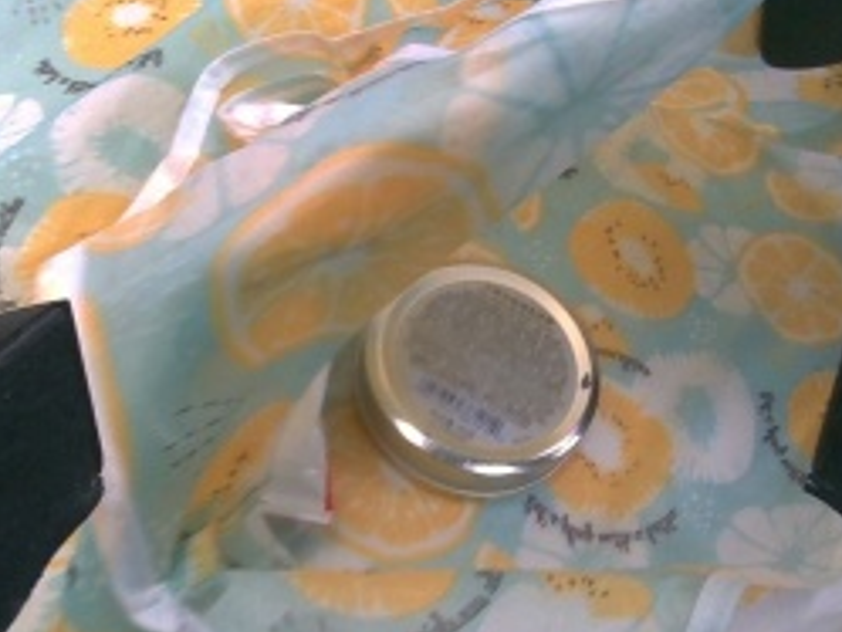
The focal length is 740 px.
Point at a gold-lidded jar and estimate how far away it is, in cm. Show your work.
Location: (478, 383)
Endpoints: (398, 461), (559, 301)
Size in the image = sqrt((559 - 398)**2 + (461 - 301)**2) = 227 px
Actual size ~ 6.8 cm
Depth = focal length * actual size / size in the image = 740 * 6.8 / 227 = 22.2 cm
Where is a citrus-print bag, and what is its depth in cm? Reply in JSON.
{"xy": [637, 211], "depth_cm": 26.9}
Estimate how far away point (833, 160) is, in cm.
28.7
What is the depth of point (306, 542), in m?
0.20
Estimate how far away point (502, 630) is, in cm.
14.9
